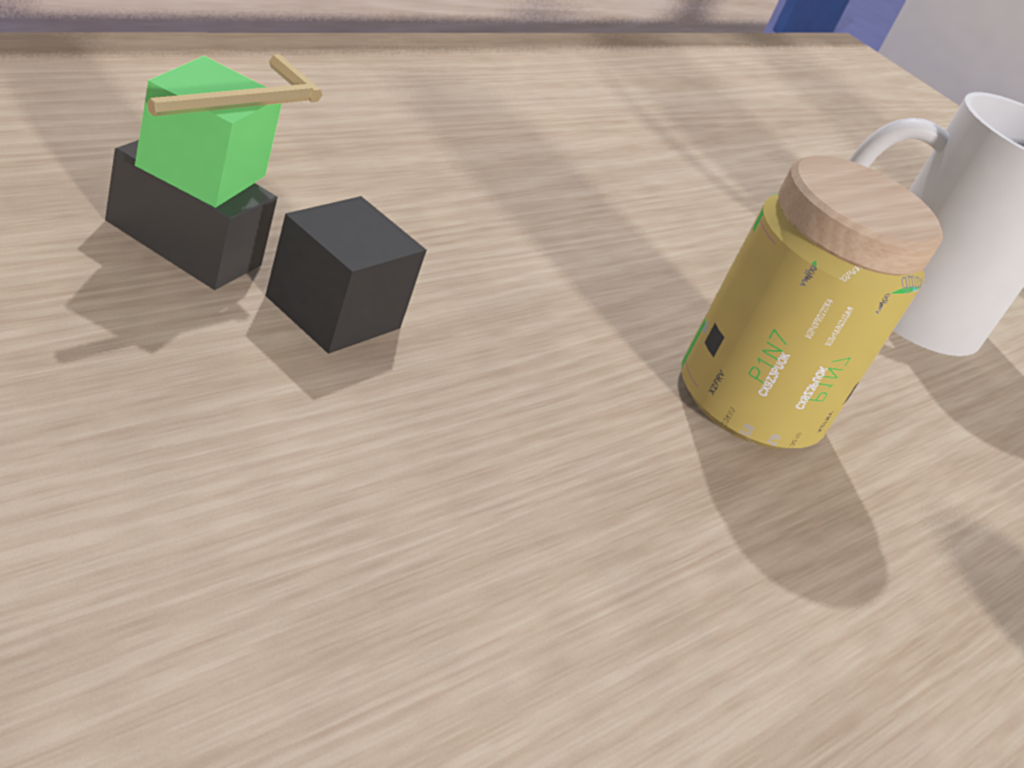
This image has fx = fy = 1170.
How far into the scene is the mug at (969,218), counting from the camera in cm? 55.7 centimeters
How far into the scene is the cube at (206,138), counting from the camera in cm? 41.1 centimeters
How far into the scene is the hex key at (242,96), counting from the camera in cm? 41.2 centimeters
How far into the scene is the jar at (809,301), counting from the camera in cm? 43.3 centimeters
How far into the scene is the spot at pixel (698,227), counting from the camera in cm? 61.7 centimeters
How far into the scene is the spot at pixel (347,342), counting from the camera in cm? 43.9 centimeters
